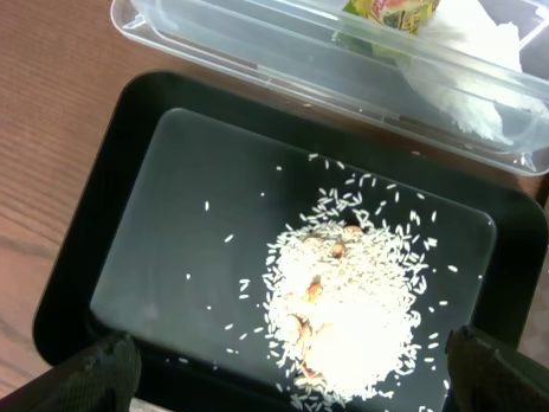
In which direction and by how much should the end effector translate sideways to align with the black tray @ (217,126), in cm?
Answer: left 5.0 centimetres
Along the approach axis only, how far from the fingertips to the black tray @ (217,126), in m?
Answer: 0.196 metres
